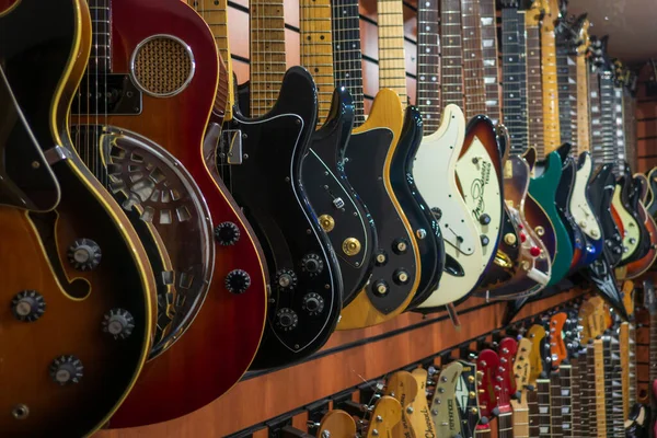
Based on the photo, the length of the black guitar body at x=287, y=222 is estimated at 44 centimetres.
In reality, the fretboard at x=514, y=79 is 6 centimetres wide.
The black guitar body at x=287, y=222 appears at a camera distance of 176 centimetres.
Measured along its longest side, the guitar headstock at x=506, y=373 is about 17 centimetres.
